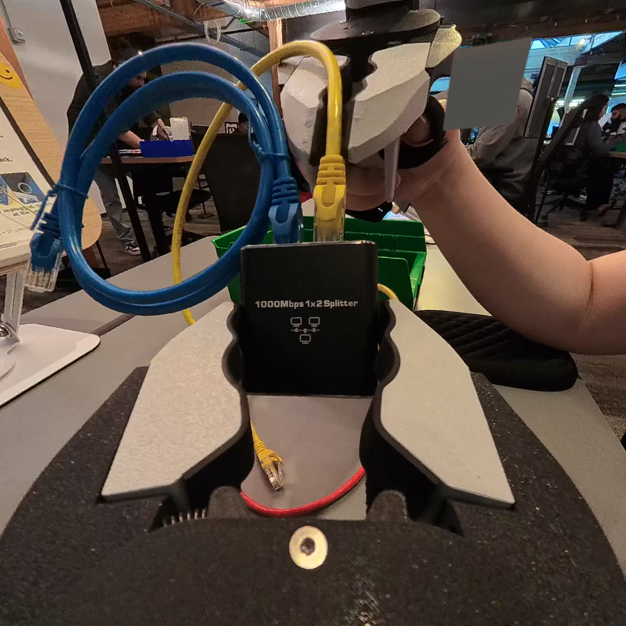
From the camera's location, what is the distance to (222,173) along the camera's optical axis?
56.88 inches

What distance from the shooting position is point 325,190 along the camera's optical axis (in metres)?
0.121

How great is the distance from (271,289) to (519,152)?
237.9cm

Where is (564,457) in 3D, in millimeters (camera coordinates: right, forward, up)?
(199, 249, -115)

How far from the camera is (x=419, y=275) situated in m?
0.472

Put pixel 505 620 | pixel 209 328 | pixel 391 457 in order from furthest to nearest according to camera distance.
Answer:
pixel 209 328
pixel 391 457
pixel 505 620

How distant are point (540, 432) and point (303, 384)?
0.863 feet

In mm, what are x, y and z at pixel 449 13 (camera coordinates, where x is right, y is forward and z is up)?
(2005, 4867, 4414)

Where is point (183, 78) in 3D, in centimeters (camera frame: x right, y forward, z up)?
(-5.7, 14.3, 10.3)

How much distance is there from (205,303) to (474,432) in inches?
19.44

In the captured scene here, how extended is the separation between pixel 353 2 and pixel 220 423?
25.6 centimetres

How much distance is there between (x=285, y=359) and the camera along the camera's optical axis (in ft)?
0.383

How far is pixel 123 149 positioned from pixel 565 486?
3.077m

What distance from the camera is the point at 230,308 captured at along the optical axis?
118 millimetres

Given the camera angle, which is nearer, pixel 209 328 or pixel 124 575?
pixel 124 575

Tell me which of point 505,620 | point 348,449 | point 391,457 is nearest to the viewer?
point 505,620

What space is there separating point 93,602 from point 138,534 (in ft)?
0.036

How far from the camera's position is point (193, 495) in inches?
2.47

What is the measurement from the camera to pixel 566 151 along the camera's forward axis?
3.760 m

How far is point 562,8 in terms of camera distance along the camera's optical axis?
14.854ft

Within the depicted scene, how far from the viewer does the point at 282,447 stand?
0.262m

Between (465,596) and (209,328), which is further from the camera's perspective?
(209,328)

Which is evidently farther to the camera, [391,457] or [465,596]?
[391,457]
